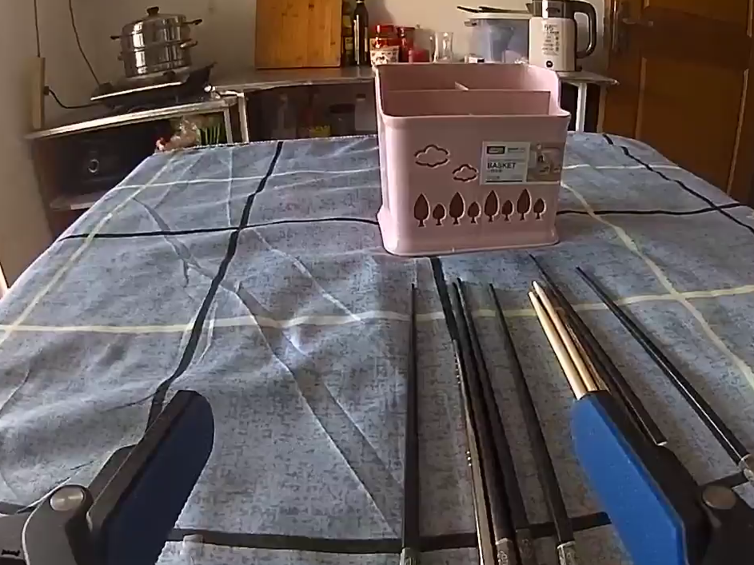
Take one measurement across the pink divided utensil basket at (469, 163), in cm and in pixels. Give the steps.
Actual size: about 14.5 cm
Edges: (380, 161), (563, 156)
Size in pixels = sqrt((563 - 380)^2 + (161 - 156)^2) = 183 px
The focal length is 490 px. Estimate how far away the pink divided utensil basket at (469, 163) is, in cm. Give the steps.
Depth = focal length * actual size / size in pixels = 490 * 14.5 / 183 = 38.8 cm
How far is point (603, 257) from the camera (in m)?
0.367
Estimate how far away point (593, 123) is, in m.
1.524
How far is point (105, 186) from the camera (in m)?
1.420
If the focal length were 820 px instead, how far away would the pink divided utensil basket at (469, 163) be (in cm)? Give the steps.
Depth = focal length * actual size / size in pixels = 820 * 14.5 / 183 = 65.0 cm
